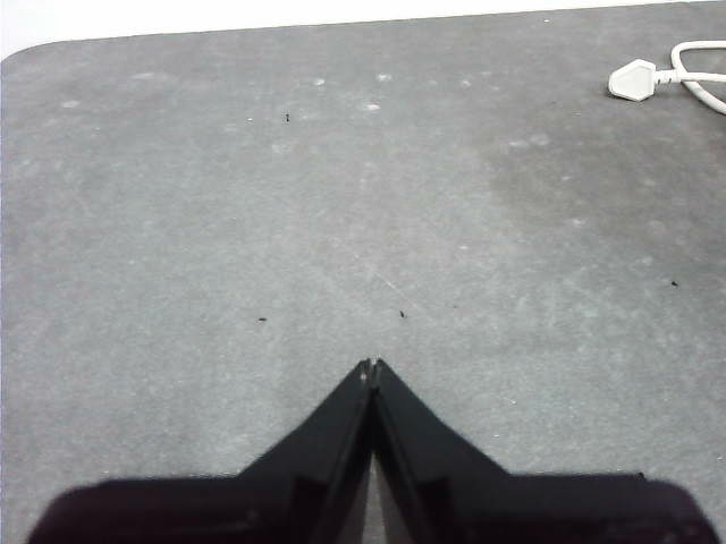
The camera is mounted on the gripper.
The picture puts the point at (285, 413) at a depth of 223 mm.
The picture puts the white plug at (634, 79) at a depth of 447 mm.
The picture puts the point at (16, 57) at a depth of 605 mm.
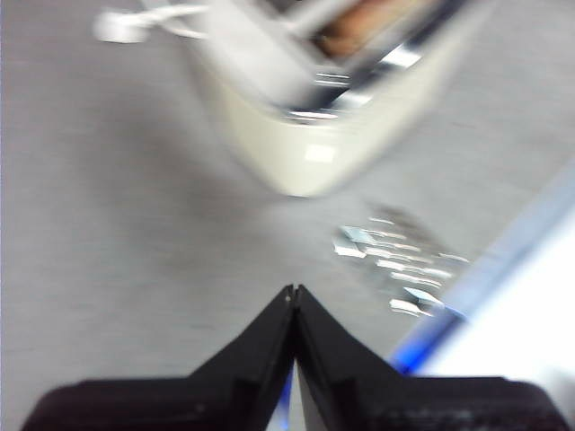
The picture puts the point at (92, 41) at a depth of 526 mm.
The picture puts the toaster at (305, 118) at a depth of 296 mm.
The picture puts the point at (461, 354) at a depth of 419 mm.
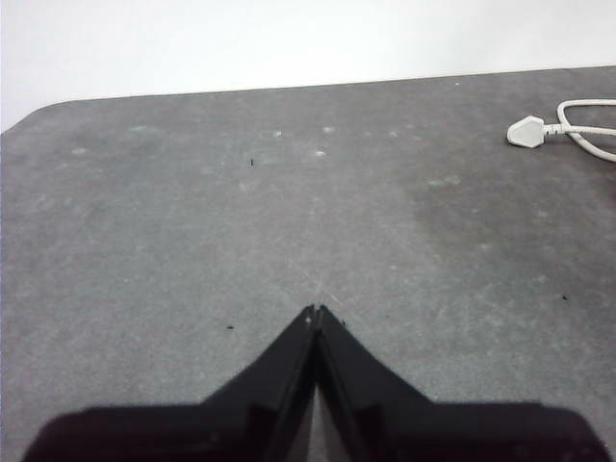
The picture puts the white plug at (526, 131) at a depth of 476 mm.
The picture puts the point at (210, 86) at a depth of 700 mm.
The picture puts the point at (372, 210) at a depth of 388 mm.
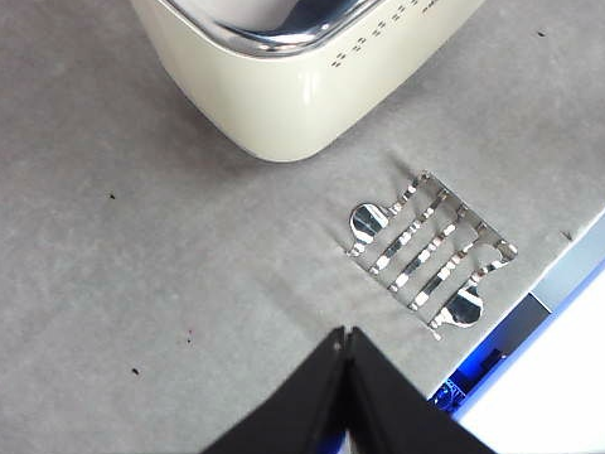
The picture puts the rack at (431, 250) at a depth of 408 mm.
The picture puts the point at (354, 100) at a depth of 363 mm.
The picture puts the toaster at (300, 67) at a depth of 265 mm.
